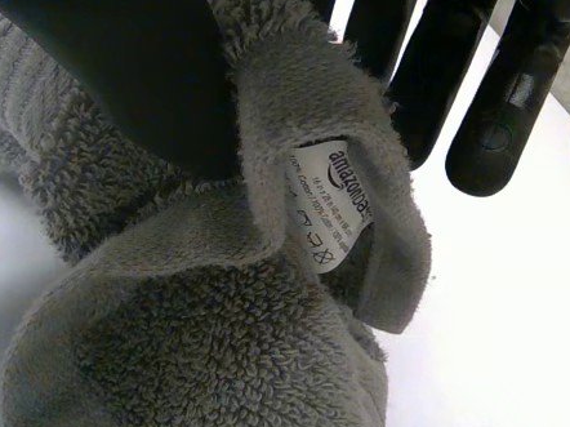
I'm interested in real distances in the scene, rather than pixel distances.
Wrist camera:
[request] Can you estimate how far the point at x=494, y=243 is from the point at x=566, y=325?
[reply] 7.8 cm
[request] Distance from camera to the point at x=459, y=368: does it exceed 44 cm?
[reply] No
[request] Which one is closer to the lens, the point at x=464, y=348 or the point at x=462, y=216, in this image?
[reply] The point at x=464, y=348
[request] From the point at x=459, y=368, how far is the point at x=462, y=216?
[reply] 11.4 cm
